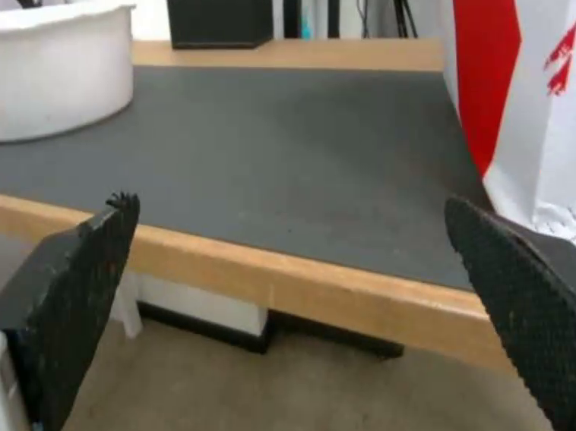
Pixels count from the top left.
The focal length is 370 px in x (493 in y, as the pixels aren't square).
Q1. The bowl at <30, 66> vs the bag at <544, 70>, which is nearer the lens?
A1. The bag is in front.

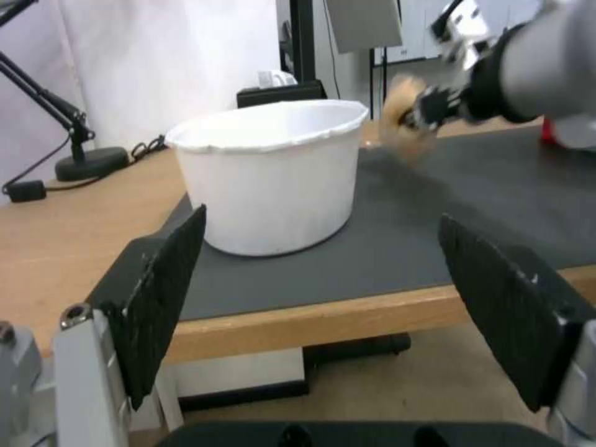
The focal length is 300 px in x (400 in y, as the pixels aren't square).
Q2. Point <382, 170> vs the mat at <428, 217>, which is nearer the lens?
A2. The mat at <428, 217> is in front.

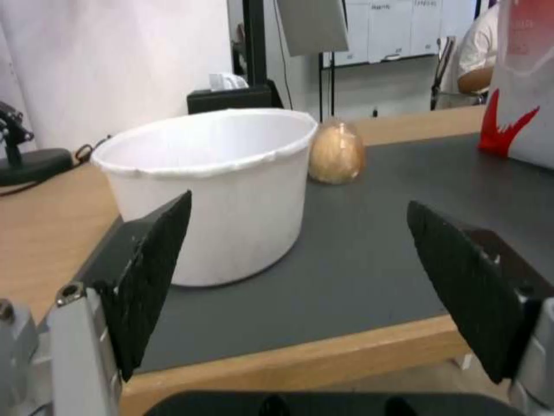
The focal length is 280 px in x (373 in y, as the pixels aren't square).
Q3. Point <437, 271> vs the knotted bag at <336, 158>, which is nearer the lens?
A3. Point <437, 271> is in front.

